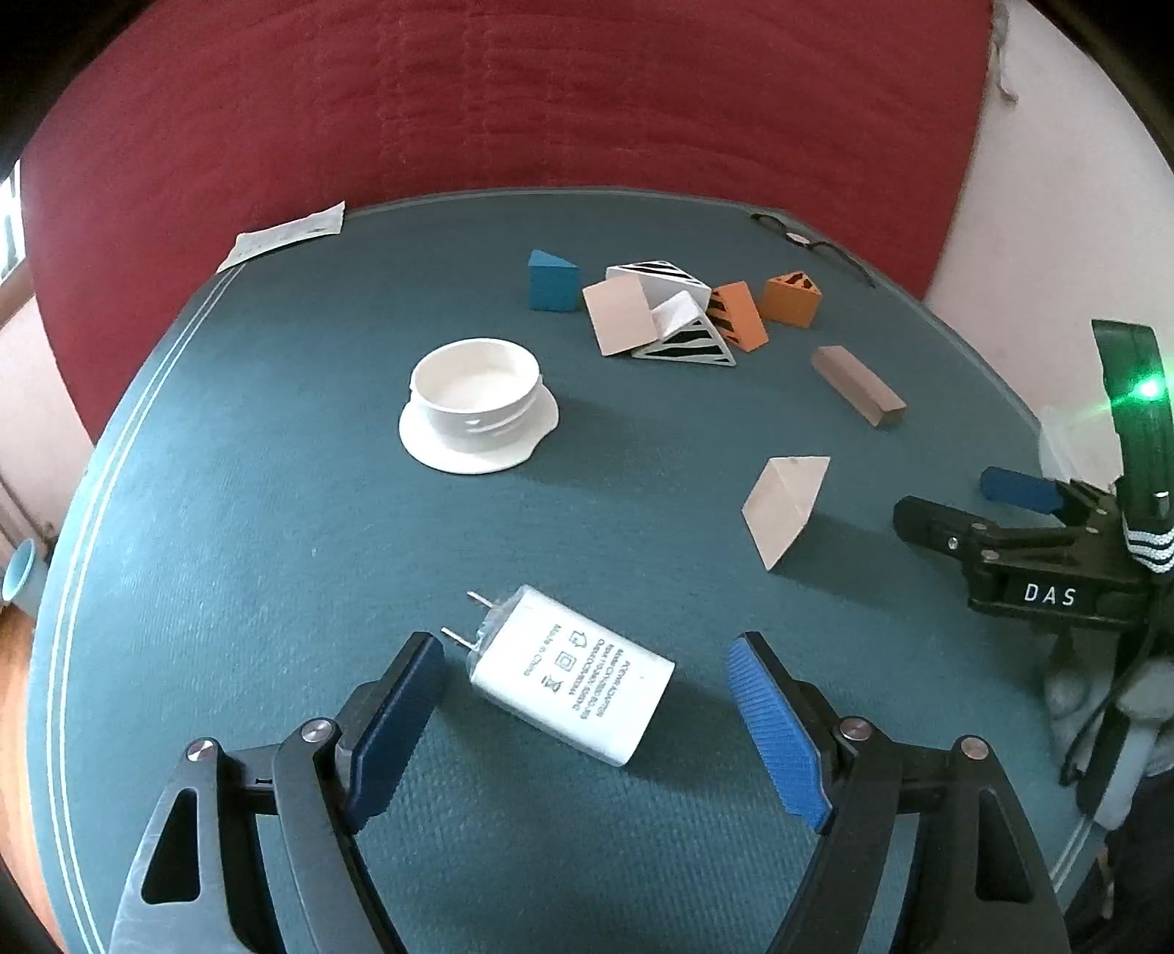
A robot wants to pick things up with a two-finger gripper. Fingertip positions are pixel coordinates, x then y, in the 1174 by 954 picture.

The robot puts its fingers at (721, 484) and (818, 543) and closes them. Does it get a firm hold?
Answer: Yes

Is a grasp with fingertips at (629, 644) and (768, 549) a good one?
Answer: No

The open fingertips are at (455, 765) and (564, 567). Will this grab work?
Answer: Yes

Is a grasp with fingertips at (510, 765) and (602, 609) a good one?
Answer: Yes

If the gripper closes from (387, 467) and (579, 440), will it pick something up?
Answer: No

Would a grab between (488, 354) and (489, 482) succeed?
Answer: Yes

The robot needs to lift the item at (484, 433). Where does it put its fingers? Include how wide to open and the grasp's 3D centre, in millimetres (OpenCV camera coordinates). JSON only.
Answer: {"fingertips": [[391, 420], [565, 398]], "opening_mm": 71, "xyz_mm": [-44, -43, 173]}

